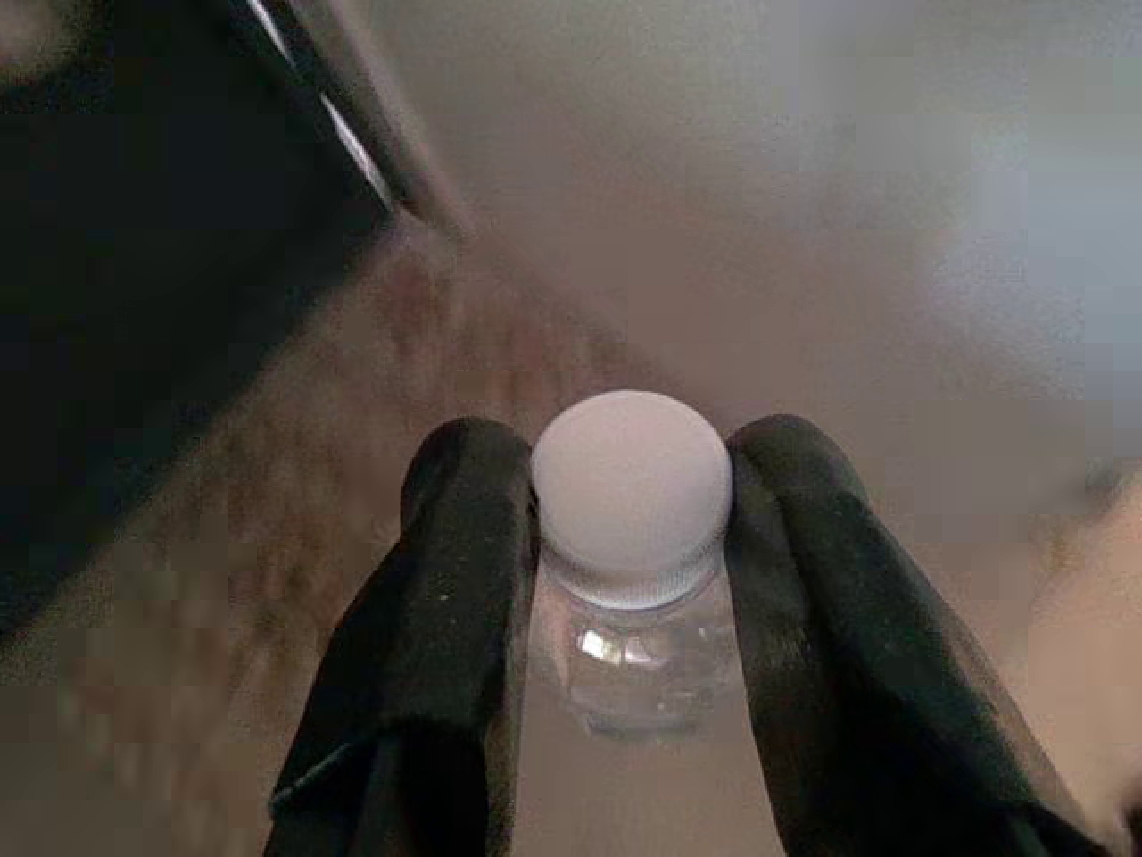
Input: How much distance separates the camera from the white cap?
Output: 9.1 cm
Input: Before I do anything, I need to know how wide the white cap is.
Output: 2.4 cm
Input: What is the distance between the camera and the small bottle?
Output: 9.6 cm
